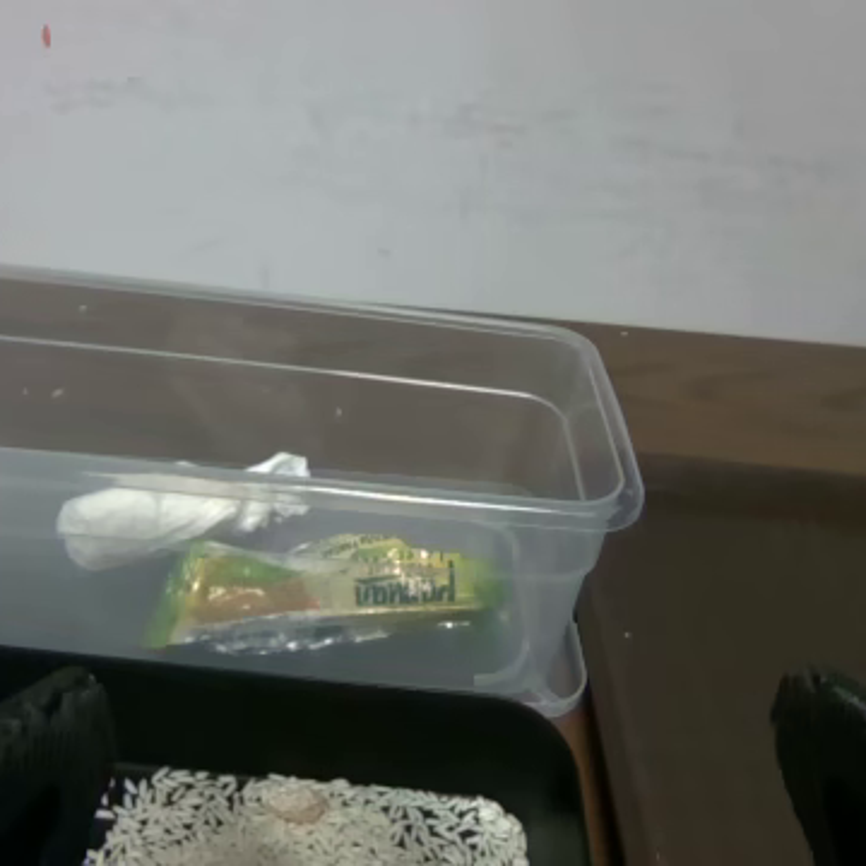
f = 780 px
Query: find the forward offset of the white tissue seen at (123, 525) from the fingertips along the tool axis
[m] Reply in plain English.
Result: Moving straight along its axis, the tool tip reaches the level of the white tissue seen at (123, 525) after 0.141 metres.
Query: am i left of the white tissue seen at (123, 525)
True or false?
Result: false
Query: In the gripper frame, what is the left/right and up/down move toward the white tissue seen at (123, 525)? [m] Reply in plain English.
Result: The alignment correction needed for the white tissue seen at (123, 525) in the tool frame is 0.102 metres left and 0.065 metres down.
